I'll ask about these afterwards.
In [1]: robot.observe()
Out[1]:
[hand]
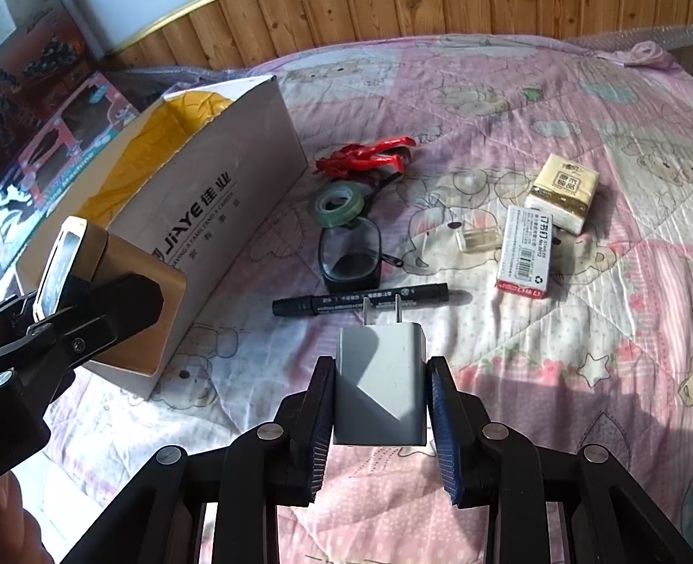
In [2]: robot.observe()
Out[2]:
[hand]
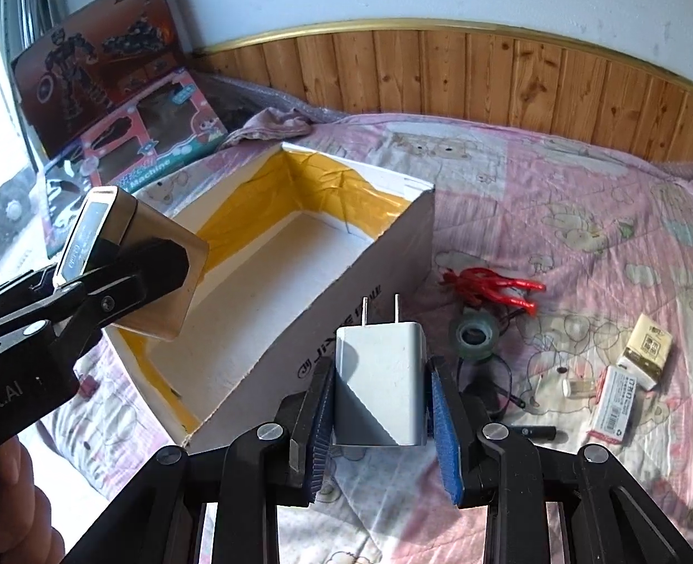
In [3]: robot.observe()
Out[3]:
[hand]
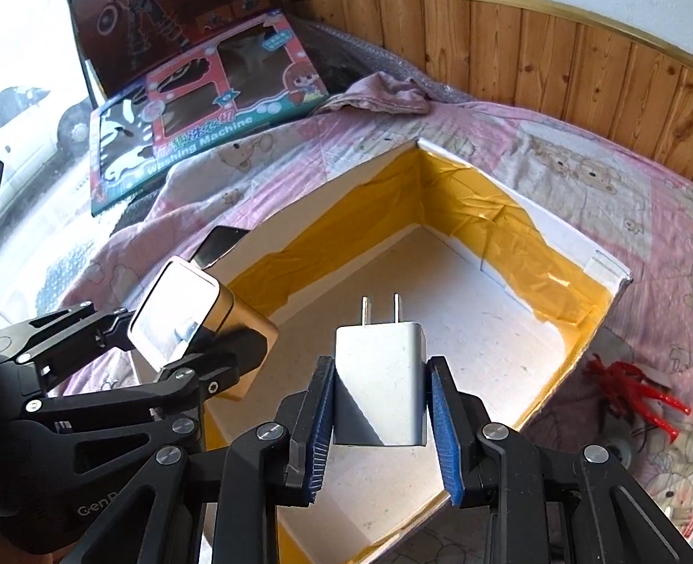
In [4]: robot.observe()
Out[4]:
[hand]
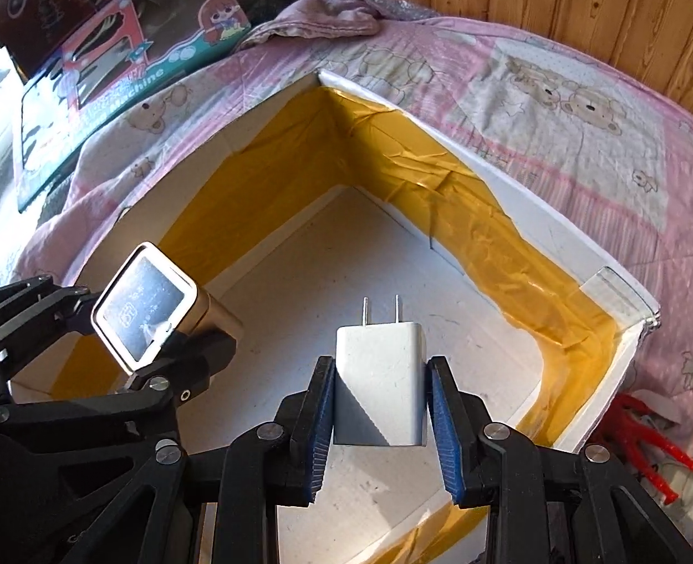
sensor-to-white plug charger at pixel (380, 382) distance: 106 millimetres
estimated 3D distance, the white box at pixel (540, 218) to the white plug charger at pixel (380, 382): 95 millimetres
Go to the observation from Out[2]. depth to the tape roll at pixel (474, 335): 310 millimetres
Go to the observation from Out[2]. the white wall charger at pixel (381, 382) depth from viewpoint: 107 millimetres
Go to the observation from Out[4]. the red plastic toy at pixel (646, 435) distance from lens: 140 millimetres
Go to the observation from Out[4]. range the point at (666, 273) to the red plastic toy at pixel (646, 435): 152 millimetres
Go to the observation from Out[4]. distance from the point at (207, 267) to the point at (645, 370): 344 millimetres
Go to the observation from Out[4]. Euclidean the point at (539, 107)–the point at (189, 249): 365 millimetres
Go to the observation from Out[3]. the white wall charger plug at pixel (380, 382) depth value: 106 millimetres
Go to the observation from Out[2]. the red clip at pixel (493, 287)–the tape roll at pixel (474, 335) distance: 60 millimetres
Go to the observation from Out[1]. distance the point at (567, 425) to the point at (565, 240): 153 millimetres
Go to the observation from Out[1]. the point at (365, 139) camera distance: 386 millimetres
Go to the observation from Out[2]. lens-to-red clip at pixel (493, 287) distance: 335 millimetres
